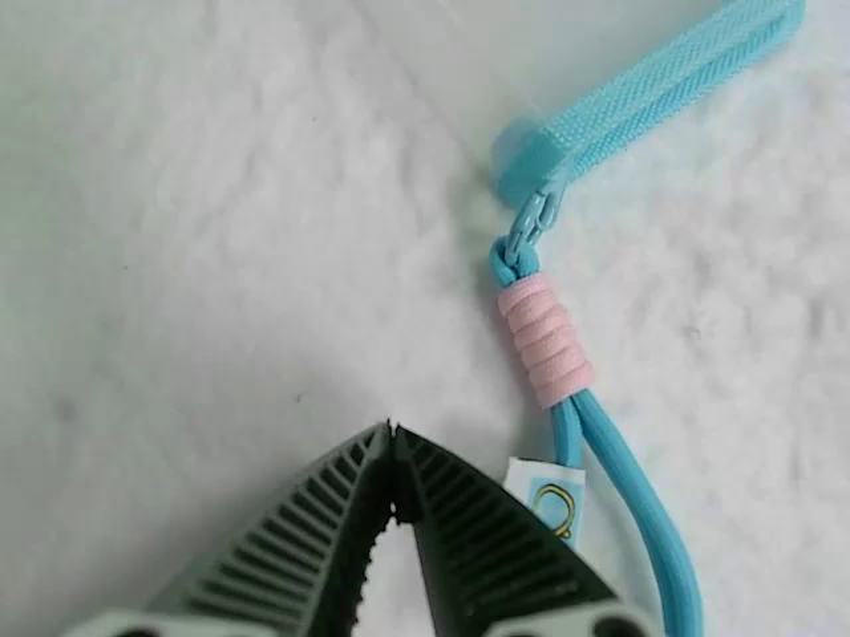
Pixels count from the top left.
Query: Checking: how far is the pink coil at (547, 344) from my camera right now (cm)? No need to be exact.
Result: About 16 centimetres from the camera.
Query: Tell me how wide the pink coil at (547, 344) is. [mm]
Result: 15 millimetres wide.
